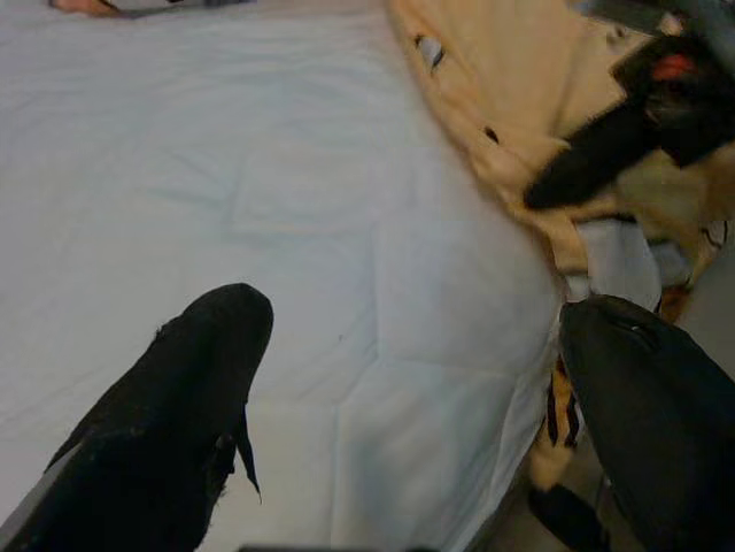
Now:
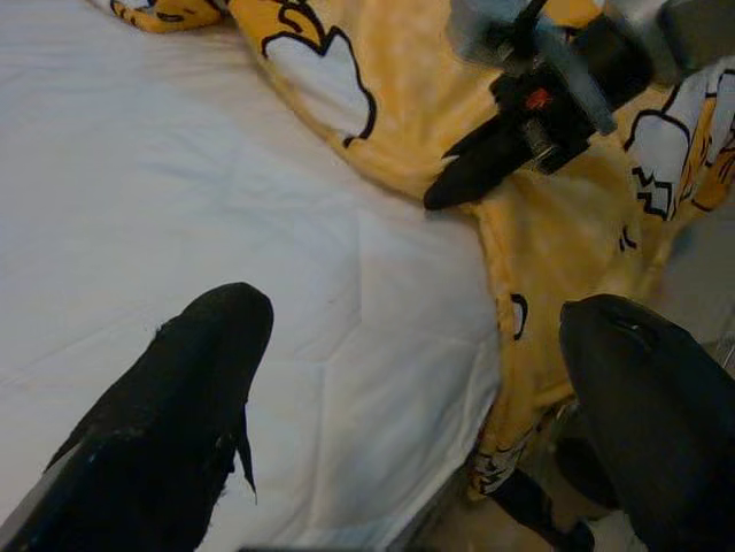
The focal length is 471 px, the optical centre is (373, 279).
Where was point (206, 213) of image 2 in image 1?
[211, 238]
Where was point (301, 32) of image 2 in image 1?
moved
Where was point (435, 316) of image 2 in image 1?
[465, 348]
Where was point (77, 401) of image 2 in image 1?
hidden
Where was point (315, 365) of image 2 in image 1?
[327, 409]
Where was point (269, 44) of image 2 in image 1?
moved
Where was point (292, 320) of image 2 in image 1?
[301, 357]
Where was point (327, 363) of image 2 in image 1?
[341, 408]
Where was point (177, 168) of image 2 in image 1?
[183, 189]
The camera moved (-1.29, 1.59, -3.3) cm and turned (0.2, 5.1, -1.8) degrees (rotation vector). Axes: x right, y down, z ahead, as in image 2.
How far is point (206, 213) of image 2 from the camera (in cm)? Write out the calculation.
Same point in image 1: (211, 238)
Lens distortion: small
Without the rotation = (211, 238) rotated by (-0.2, -5.1, 1.8) degrees = (164, 232)
Shift in x = 164 - 206 = -42 px
Pixels from centre = 164 - 373 = -209 px
Depth = (focal length * move right - pixels from centre * move ahead) / shift = (471 * (-1.29) - (-209) * (-3.3)) / (-42) = (-607.59 - 689.7) / (-42) = -1297.29 / (-42) = 30.9 cm
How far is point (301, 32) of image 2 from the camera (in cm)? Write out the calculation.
Same point in image 1: it moved, so can't triangulate
Depth by eye ≈ 35.7 cm
